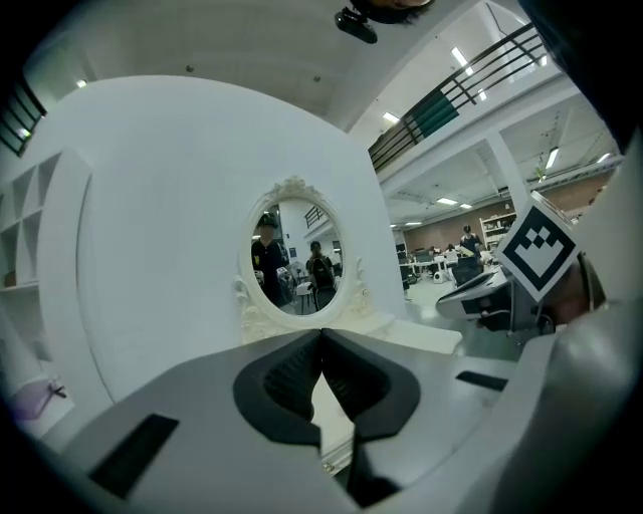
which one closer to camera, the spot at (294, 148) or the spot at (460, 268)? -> spot at (294, 148)
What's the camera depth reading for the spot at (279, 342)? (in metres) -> 0.084
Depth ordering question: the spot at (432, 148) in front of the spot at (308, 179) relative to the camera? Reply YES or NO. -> NO
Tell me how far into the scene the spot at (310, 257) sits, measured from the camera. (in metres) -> 0.780
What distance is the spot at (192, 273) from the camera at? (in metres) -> 0.509
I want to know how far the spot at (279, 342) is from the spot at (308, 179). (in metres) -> 0.834
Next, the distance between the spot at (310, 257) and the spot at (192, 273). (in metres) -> 0.548
